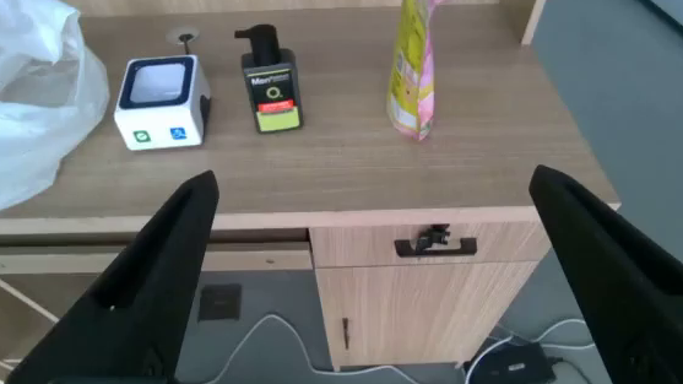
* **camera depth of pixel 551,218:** 11.1 cm
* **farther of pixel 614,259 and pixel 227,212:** pixel 227,212
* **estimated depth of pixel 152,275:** 8.4 cm
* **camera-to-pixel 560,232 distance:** 10.6 cm
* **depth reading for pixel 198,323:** 103.0 cm
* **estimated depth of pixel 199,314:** 103.8 cm
